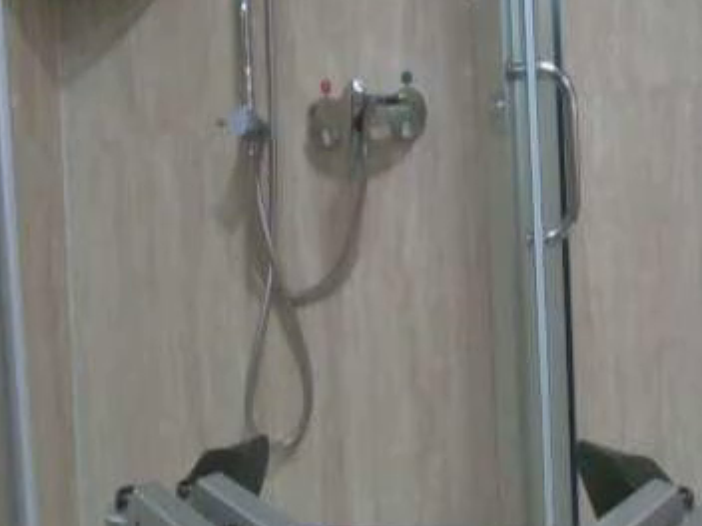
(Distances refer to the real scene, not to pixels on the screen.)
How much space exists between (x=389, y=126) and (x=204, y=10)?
0.38 metres

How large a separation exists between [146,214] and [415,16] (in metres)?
0.57

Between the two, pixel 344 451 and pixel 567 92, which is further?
pixel 344 451

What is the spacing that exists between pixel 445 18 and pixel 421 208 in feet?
0.85

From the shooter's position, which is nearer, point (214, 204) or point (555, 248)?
point (555, 248)

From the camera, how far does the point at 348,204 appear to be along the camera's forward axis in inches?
46.94

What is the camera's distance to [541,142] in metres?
0.75

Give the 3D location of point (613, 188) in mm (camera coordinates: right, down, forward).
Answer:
(470, -101, 1138)

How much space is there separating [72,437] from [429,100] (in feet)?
2.66

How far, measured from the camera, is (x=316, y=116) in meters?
1.15

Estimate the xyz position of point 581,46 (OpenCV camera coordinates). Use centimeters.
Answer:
(40.9, -28.8, 112.5)

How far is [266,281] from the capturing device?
3.979ft

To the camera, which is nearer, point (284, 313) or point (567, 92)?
point (567, 92)

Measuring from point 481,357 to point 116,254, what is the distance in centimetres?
68.9

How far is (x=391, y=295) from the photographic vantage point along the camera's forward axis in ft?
3.89

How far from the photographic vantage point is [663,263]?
1.13 meters

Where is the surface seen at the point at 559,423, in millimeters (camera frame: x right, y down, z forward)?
(248, 142, 763)

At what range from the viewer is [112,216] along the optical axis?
4.090 ft

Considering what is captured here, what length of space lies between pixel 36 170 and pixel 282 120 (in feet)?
1.43

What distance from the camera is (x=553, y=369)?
2.480 feet

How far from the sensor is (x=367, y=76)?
1.18 metres
